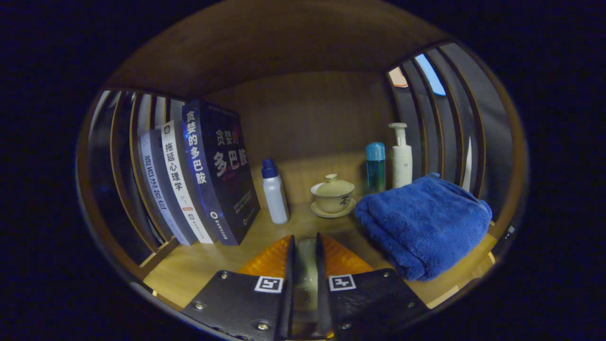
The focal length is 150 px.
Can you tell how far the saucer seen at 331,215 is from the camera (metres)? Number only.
0.268
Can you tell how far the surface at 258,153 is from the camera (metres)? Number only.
0.341
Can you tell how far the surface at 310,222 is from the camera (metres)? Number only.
0.275
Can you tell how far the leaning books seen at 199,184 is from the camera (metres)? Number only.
0.183
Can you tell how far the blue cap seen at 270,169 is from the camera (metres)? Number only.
0.264
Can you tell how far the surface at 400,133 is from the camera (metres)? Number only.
0.262
